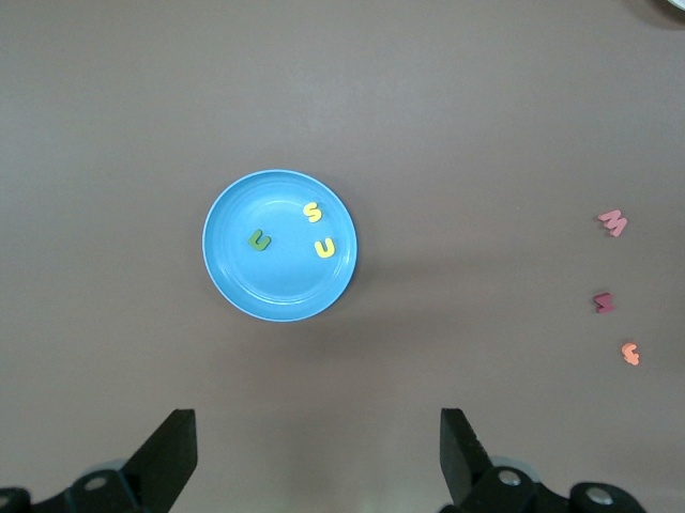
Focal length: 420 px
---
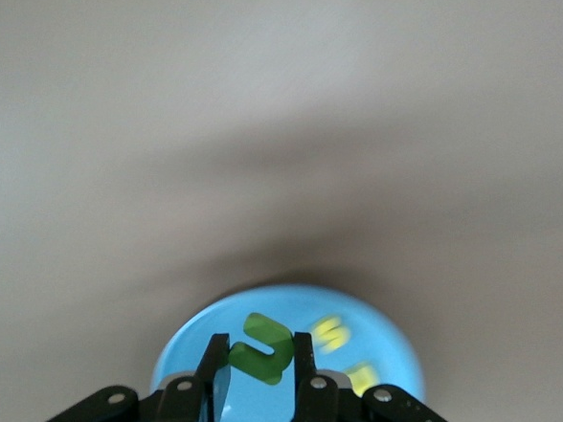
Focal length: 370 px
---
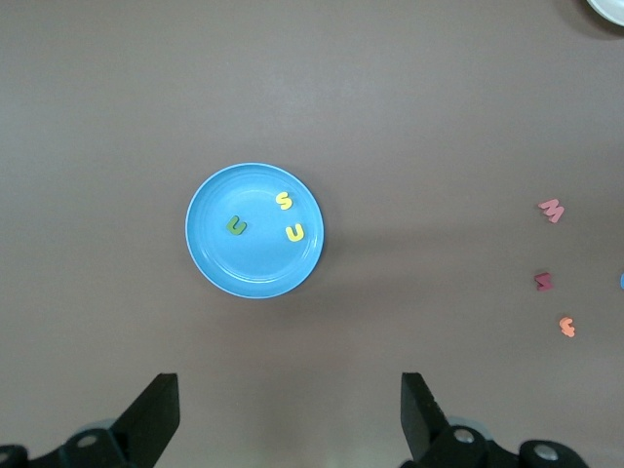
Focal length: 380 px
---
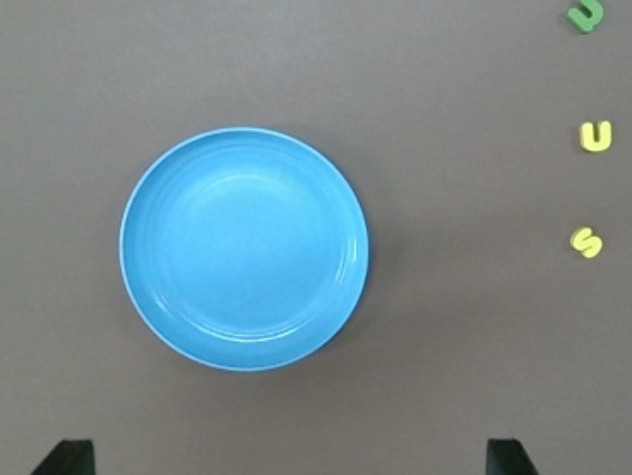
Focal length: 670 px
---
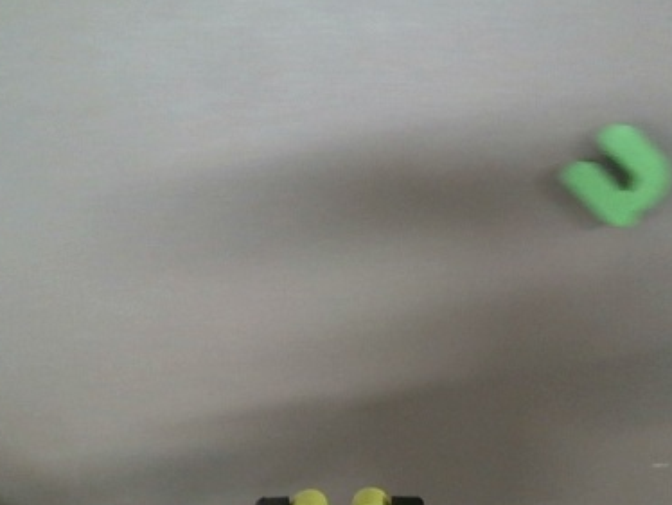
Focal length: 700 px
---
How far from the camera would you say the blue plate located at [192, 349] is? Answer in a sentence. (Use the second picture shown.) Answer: It's 27.2 cm away.
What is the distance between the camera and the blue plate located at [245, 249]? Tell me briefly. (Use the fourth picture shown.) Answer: 54.8 cm, roughly.
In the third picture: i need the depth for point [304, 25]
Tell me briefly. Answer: Around 50.3 cm.
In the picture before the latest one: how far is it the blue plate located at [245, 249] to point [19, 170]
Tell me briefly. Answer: Roughly 19.5 cm in a straight line.
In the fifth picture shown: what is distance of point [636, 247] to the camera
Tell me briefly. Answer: Looks like 20.7 cm.
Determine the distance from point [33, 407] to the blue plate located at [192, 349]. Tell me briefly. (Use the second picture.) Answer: ~16.0 cm
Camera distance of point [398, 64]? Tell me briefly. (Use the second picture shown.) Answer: Maybe 22.7 cm.
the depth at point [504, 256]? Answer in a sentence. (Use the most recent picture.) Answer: Its depth is about 21.1 cm.
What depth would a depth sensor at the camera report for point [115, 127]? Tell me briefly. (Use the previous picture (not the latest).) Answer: Around 53.7 cm.
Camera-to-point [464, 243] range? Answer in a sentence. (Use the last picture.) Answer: It's about 21.1 cm away.
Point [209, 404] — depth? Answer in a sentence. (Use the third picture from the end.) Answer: Point [209, 404] sits about 62.6 cm away.
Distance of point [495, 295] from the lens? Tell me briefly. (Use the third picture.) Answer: Looks like 58.0 cm.
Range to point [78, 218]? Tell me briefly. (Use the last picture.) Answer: Maybe 22.0 cm.
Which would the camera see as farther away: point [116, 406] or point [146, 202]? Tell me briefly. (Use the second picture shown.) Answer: Probably point [146, 202].
